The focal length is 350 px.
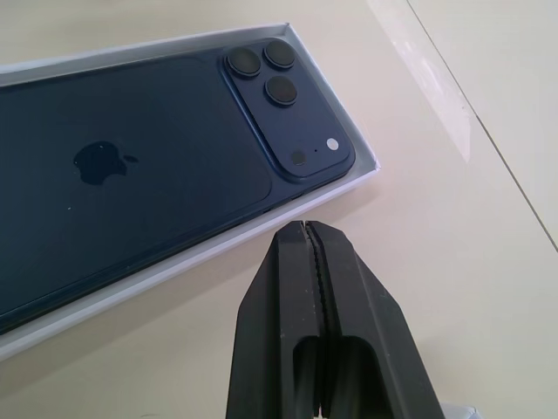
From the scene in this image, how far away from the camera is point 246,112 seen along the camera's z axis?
5.91 inches

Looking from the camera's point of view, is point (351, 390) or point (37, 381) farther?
point (37, 381)

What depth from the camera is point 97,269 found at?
0.358ft

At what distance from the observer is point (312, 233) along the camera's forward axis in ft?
0.28

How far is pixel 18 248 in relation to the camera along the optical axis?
104mm

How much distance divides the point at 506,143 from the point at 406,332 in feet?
0.76

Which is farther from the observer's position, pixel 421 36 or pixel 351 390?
pixel 421 36

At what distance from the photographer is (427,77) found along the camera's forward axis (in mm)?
236

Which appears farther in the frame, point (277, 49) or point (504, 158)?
point (504, 158)

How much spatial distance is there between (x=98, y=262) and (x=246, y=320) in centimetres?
6.7

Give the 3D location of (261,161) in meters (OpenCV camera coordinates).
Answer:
(-0.005, -0.020, 0.144)

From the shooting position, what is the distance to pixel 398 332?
63 millimetres

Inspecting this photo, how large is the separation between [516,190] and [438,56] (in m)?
0.11

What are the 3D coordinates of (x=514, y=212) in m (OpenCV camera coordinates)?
(0.153, 0.002, 0.217)

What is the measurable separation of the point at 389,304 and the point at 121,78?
0.425 feet

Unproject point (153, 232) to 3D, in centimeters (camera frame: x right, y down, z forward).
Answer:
(-4.2, 0.8, 11.8)

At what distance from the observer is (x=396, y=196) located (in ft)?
0.61

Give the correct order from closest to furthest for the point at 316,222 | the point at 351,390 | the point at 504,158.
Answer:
the point at 351,390
the point at 316,222
the point at 504,158

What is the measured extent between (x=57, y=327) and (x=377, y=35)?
0.24 m

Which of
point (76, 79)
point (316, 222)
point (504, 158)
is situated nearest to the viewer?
point (316, 222)

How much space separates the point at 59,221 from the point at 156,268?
0.04 m

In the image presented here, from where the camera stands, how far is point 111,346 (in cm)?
12.1

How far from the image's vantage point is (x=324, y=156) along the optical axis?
156 mm
